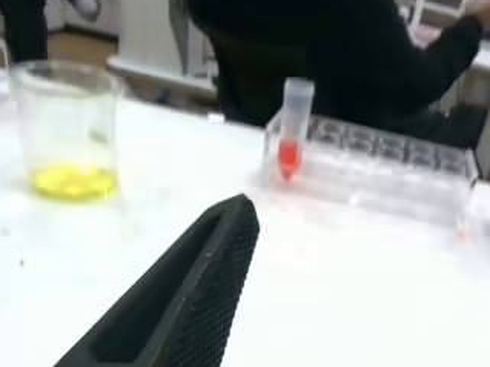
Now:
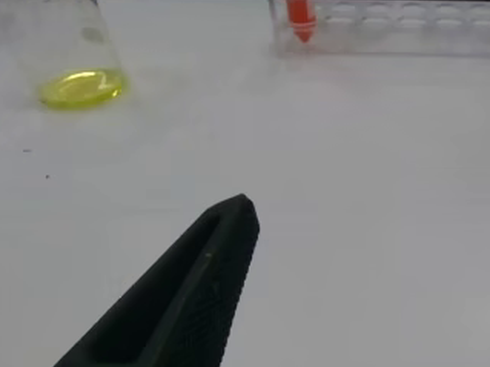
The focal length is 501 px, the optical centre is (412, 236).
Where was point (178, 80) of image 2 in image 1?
[166, 191]
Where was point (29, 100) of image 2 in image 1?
[20, 182]
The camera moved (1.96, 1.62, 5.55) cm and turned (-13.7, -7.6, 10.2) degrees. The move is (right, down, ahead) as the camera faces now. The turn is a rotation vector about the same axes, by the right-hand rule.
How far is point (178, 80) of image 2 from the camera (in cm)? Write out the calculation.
Same point in image 1: (166, 191)
Lens distortion: small
Without the rotation = (166, 191) rotated by (13.7, 7.6, -10.2) degrees = (221, 111)
Parallax in x = 221 - 178 = 43 px
Pixels from centre = 221 - 412 = -191 px
Depth = (focal length * move right - pixels from centre * move ahead) / parallax = (501 * 1.96 - (-191) * 5.55) / 43 = (981.96 - (-1060.05)) / 43 = 2042.01 / 43 = 47.5 cm
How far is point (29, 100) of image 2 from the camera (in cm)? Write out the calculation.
Same point in image 1: (20, 182)
Lens distortion: too large to triangulate
Depth by eye ~ 43.7 cm
